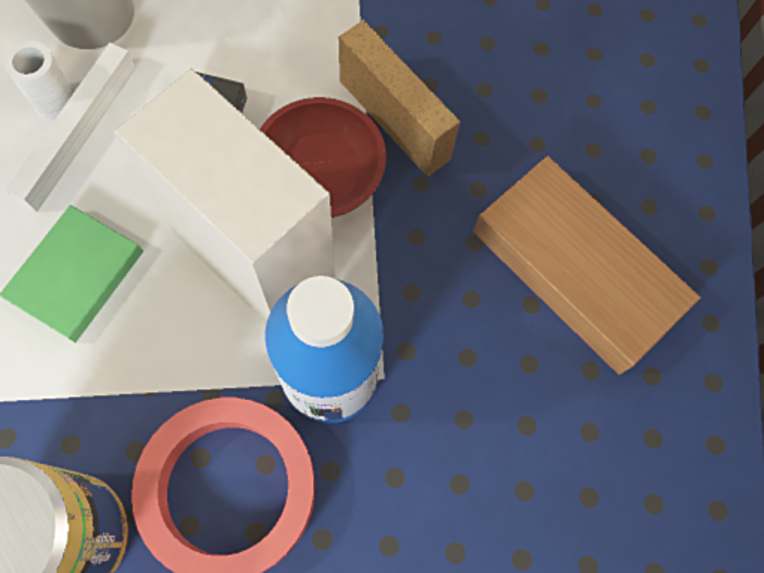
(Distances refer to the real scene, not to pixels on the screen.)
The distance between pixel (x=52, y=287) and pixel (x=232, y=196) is 18.3 centimetres.
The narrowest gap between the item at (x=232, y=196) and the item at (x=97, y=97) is 9.0 centimetres.
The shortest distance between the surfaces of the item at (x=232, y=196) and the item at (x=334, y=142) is 0.4 centimetres.
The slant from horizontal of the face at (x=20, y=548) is 0 deg.
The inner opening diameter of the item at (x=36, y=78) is 2.1 centimetres.
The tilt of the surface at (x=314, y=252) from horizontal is 90 deg.
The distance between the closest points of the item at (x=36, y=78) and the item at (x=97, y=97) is 0.5 centimetres.
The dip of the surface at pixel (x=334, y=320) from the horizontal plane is 0 deg.
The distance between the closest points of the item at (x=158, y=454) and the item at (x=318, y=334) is 1.0 centimetres.
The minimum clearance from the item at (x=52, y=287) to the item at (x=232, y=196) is 2.3 centimetres.
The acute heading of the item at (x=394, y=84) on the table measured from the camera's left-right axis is 50 deg.
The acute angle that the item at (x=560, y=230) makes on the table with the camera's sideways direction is 47 deg.
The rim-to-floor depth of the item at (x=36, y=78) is 4.9 centimetres.
